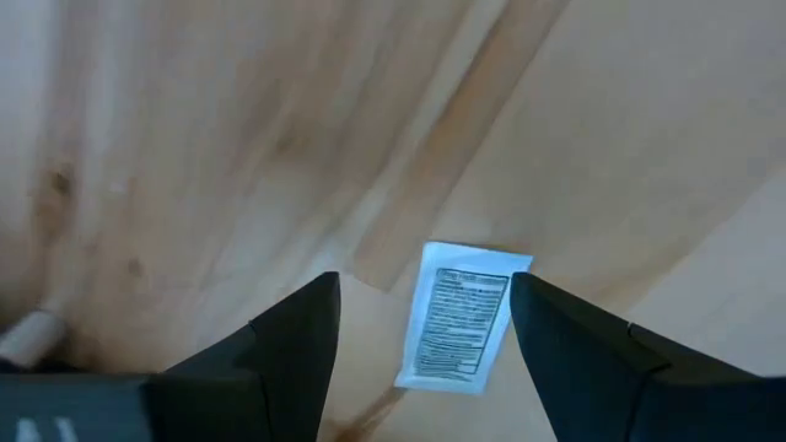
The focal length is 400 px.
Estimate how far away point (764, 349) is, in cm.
15.3
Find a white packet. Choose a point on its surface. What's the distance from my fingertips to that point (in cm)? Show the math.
Where the fingertips would meet: pixel (432, 295), depth ≈ 11.0 cm
White packet: pixel (459, 318), depth ≈ 13.3 cm
Ahead = object depth - fingertip depth = 13.3 - 11.0 = 2.3 cm
Right of the fingertips ≈ 1.1 cm
Down from the fingertips ≈ 1.2 cm
Total distance = √(ahead² + right² + down²) = √(2.3² + 1.1² + 1.2²) = 2.8 cm
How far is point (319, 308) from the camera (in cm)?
8.1
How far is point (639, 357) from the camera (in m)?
0.063
